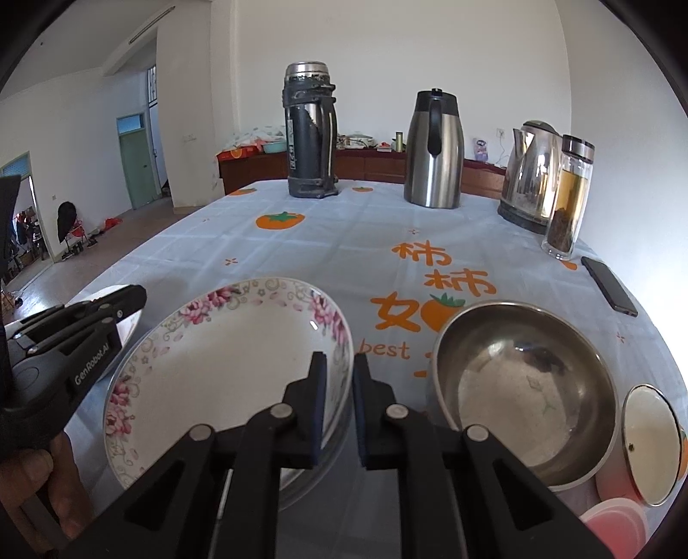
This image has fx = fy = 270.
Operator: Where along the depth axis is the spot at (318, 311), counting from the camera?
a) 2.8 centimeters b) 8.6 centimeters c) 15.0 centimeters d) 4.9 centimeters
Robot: c)
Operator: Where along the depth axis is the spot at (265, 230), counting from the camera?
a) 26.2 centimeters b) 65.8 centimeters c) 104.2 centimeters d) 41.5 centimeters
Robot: d)
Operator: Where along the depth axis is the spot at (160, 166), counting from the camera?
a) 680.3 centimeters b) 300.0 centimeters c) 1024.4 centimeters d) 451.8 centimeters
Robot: d)
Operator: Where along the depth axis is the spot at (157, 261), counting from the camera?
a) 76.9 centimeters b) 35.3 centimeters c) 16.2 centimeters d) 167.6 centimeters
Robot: b)
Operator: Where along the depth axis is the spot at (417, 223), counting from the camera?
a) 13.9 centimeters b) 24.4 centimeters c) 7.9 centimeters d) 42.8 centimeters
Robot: d)
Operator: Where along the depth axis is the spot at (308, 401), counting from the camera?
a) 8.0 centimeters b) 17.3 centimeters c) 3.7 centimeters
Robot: a)
